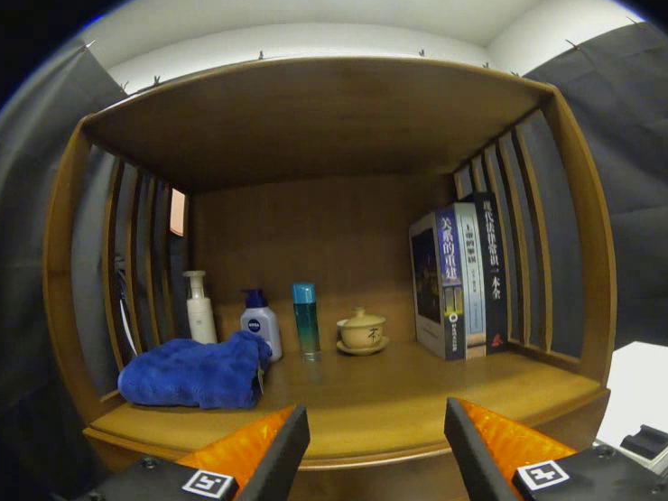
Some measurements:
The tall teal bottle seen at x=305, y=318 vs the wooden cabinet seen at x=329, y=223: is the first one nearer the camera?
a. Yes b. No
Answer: a
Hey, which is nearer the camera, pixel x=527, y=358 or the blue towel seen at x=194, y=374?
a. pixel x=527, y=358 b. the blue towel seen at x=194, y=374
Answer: b
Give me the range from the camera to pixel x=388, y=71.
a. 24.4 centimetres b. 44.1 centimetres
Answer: a
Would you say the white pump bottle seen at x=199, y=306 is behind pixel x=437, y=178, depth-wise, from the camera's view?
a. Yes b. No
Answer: b
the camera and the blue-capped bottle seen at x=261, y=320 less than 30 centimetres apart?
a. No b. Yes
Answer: a
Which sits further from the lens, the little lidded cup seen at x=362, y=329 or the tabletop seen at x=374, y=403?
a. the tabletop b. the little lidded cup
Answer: b
